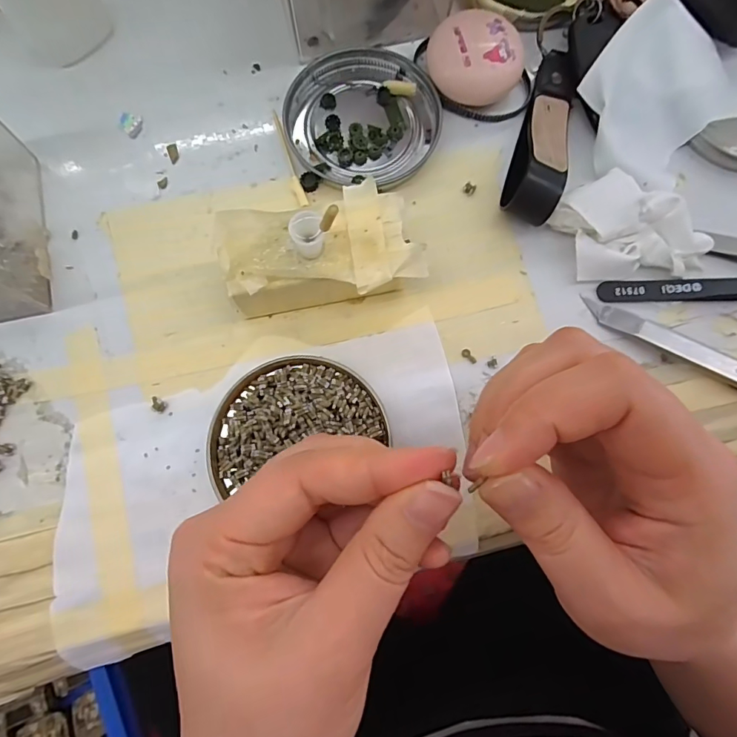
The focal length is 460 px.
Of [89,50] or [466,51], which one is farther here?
[89,50]

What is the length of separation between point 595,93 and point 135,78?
0.240 metres

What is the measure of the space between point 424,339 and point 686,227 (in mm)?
133

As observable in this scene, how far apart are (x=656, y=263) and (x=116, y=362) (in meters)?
0.263

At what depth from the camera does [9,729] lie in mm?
428

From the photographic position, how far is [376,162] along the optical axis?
0.241m

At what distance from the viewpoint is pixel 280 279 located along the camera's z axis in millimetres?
193

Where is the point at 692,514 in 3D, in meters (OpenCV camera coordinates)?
(0.086, 0.039, 0.122)

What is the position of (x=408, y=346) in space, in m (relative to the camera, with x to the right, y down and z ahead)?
(0.019, -0.010, 0.221)

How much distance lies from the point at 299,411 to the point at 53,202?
0.168 meters

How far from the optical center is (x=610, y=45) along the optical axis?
0.757 feet

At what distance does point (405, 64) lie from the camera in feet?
0.807

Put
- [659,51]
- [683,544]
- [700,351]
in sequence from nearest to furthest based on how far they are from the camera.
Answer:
[683,544] < [700,351] < [659,51]

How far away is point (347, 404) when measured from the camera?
0.674ft

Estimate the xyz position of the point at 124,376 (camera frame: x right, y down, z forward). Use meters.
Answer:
(-0.115, 0.004, 0.218)

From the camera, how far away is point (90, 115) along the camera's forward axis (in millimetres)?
246

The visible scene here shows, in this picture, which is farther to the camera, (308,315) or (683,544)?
(308,315)

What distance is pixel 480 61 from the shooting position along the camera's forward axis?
0.742 feet

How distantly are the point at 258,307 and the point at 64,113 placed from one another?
0.538 feet

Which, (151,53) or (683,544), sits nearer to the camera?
(683,544)

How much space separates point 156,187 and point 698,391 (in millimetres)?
283

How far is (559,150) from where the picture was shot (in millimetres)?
220

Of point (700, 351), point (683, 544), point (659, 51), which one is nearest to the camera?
point (683, 544)
